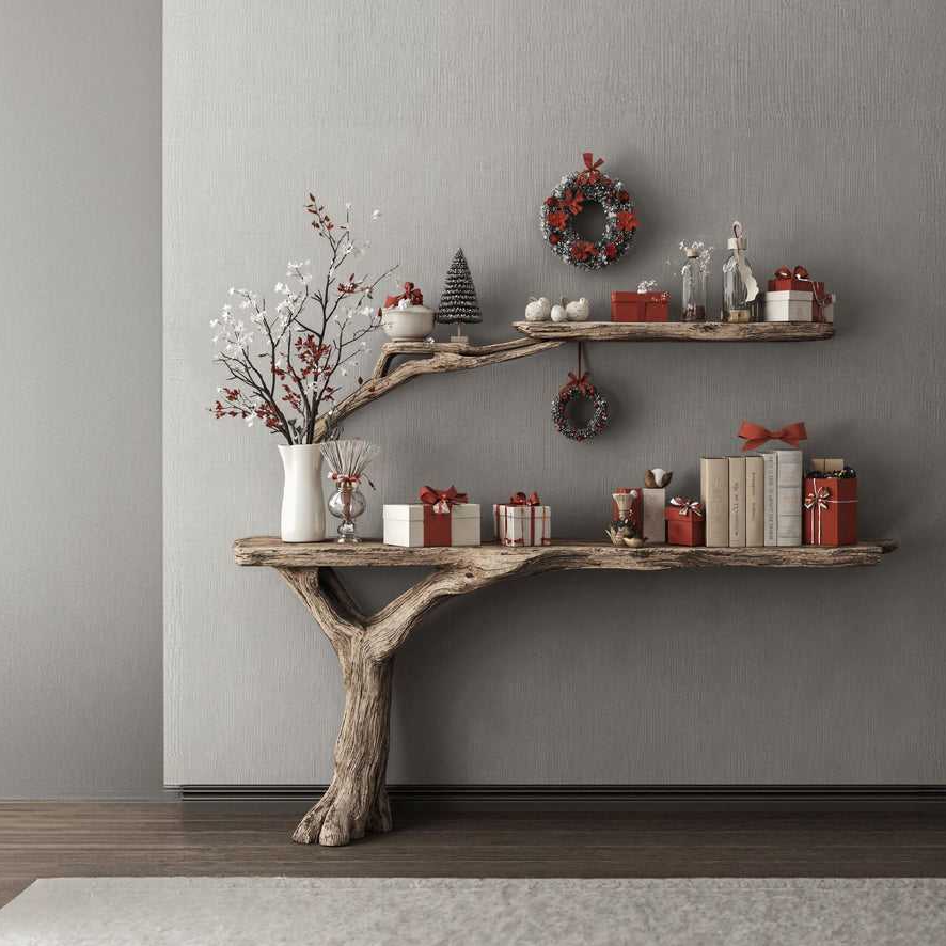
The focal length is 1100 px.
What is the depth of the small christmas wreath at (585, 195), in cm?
325.8
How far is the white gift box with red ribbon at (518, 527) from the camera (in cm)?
311.3
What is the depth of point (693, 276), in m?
3.236
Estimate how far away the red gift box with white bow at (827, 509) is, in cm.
309.2
